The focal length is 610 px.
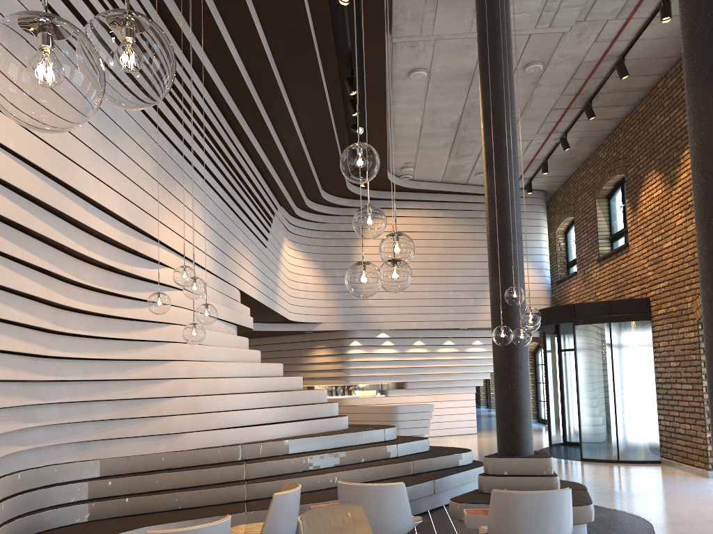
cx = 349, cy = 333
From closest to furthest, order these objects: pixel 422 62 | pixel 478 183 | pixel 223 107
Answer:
pixel 223 107
pixel 422 62
pixel 478 183

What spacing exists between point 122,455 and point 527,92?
27.3ft

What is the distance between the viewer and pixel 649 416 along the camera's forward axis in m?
10.2

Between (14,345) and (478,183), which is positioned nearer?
(14,345)

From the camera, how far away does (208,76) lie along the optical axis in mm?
7337

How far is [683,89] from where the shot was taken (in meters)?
9.03

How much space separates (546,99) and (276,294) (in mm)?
5855

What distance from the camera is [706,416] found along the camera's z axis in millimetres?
8734

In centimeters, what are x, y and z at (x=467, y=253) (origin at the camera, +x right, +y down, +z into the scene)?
(287, -194, 1491)

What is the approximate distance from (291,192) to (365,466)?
7139 mm

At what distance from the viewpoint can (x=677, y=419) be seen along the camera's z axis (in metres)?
9.54

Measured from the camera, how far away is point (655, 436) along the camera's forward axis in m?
10.2

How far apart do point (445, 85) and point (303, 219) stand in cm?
516

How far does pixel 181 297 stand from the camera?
6.23 m

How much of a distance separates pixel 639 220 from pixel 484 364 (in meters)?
6.35

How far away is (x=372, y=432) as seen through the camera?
25.6 feet

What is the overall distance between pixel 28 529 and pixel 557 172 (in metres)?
12.8

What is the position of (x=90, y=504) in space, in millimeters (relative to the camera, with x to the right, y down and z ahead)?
(-2281, 1512, 5418)

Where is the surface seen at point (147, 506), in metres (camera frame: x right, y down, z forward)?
(-1.86, 1.60, 5.66)

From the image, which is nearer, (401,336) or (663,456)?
(663,456)

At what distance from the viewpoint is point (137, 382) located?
5759 millimetres

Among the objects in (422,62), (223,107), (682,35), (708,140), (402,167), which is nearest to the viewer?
(708,140)

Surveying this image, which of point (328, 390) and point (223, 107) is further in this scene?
point (328, 390)
